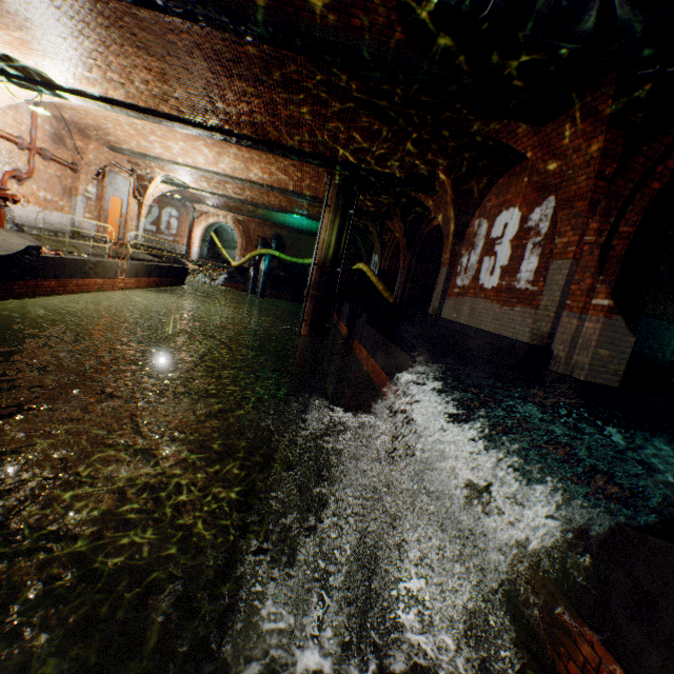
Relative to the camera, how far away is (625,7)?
9.16 feet

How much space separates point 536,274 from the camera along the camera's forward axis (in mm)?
6727

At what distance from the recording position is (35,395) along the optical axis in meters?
10.3

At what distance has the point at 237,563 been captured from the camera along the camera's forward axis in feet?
23.6

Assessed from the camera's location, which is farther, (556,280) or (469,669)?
(556,280)

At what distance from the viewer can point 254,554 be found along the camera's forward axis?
24.2 ft

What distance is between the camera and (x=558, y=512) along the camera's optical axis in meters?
2.47

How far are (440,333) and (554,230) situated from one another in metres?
3.77

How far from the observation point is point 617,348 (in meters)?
5.26

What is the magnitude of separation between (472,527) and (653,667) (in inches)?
86.2

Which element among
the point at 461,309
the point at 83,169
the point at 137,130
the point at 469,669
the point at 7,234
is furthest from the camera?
the point at 83,169

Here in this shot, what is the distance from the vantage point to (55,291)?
10.6 metres

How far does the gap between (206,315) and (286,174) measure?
1740cm

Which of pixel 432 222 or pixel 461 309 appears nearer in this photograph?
pixel 461 309

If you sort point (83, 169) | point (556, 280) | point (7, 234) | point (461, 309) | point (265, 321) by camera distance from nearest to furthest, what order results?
point (556, 280) < point (461, 309) < point (7, 234) < point (83, 169) < point (265, 321)

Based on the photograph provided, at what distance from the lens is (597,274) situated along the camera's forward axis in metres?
5.32

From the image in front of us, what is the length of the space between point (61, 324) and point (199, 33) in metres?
9.94

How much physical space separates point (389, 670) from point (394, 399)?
161 inches

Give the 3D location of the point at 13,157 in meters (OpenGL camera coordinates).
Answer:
(-10.32, 5.72, -10.74)

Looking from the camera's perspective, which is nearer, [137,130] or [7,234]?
[7,234]

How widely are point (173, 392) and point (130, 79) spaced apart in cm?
1134

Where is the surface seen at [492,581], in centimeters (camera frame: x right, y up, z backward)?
(157, -247, -340)

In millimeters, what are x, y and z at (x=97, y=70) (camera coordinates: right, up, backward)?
(-5604, 6245, -7883)
